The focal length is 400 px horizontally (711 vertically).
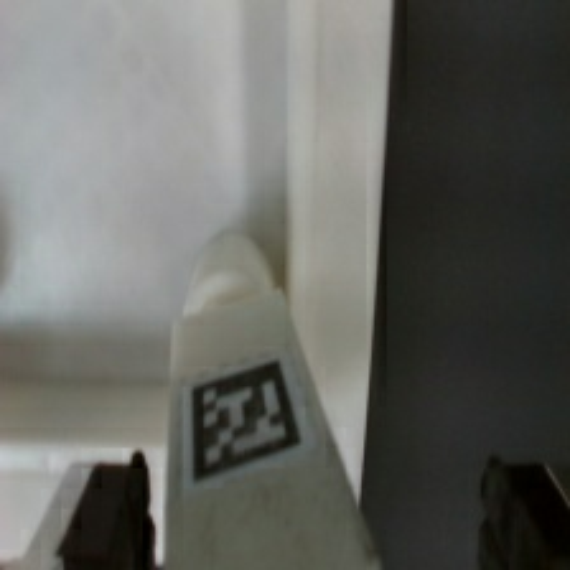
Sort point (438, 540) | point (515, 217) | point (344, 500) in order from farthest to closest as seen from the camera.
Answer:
point (438, 540)
point (515, 217)
point (344, 500)

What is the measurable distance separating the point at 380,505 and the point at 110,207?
0.130 m

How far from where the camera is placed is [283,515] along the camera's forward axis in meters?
0.071

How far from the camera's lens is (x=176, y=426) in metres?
0.087

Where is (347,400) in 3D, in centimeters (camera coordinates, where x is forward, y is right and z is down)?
(13.7, 2.0, 2.3)

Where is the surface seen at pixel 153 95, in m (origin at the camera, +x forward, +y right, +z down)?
(0.136, -0.046, -0.035)

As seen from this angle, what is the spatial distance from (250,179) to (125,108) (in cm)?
4.4

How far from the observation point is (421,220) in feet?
0.505

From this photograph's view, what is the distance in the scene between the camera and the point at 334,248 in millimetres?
126

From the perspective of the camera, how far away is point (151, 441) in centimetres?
13.2

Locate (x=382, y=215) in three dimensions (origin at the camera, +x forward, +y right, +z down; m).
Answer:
(0.152, 0.036, -0.014)

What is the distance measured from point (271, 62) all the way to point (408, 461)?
110 mm

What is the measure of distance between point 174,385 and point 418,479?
0.122 metres

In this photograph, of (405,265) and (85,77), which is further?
(405,265)

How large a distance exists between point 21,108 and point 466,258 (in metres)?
0.163

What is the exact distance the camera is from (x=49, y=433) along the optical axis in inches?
5.16

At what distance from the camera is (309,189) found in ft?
0.401

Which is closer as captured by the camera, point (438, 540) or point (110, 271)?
point (110, 271)

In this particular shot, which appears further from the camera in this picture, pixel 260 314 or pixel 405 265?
pixel 405 265

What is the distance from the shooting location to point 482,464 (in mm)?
177

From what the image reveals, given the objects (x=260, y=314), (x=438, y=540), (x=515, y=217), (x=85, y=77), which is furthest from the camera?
(x=438, y=540)

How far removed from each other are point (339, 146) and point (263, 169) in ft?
0.110

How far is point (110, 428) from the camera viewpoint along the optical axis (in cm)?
13.5
